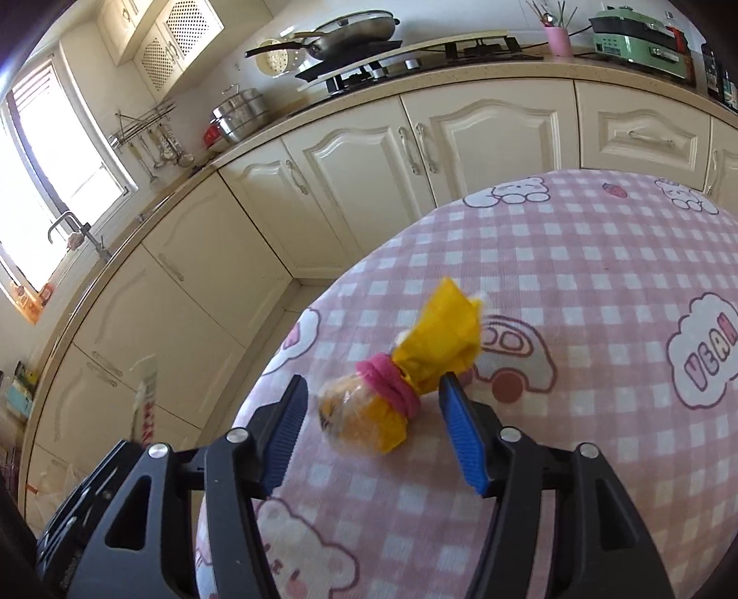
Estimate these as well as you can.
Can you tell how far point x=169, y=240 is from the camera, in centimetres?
Looks like 80.5 centimetres.
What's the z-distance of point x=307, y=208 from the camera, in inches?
It's 37.5 inches away.
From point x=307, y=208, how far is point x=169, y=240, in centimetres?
Just about 52.4 centimetres.
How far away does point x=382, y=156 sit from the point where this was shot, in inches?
Depth: 26.7 inches.
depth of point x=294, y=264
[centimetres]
Its depth is about 128.9 centimetres.
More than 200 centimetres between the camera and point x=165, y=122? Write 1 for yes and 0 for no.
0
